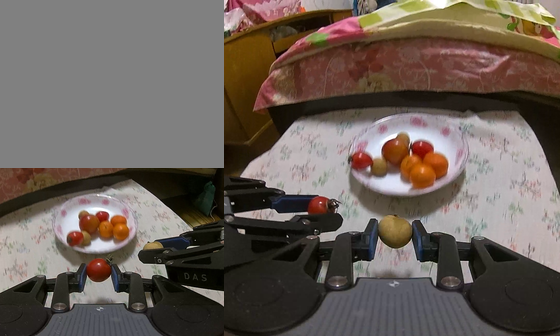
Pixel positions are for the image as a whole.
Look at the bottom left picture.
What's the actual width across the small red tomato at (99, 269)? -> Probably around 2.6 centimeters.
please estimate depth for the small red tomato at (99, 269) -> Its depth is about 13.5 centimeters.
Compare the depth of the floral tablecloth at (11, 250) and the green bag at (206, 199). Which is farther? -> That would be the green bag.
